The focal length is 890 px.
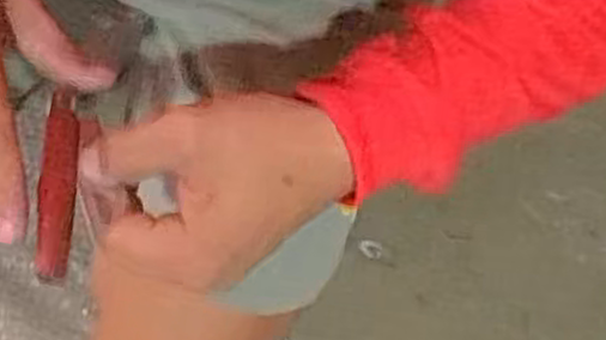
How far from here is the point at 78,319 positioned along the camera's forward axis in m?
0.703

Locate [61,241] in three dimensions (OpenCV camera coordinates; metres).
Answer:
(-0.102, 0.031, 0.371)

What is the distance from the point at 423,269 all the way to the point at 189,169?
0.442 metres

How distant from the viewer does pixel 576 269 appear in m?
0.801

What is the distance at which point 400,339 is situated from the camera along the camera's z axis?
2.449 ft

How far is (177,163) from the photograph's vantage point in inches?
14.38

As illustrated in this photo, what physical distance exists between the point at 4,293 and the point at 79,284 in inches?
2.42

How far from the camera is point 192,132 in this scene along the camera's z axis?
0.362 metres

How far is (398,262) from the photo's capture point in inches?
30.51

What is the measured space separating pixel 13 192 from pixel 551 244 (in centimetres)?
55.1

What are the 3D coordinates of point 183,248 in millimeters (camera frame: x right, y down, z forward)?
(-50, 33, 371)

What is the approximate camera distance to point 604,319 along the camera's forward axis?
2.554ft

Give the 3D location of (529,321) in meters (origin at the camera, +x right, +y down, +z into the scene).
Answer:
(0.177, 0.119, 0.766)

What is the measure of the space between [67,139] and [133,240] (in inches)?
2.28

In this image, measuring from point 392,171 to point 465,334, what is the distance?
0.401 metres

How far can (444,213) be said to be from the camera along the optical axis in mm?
793

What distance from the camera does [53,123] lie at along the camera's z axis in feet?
1.299
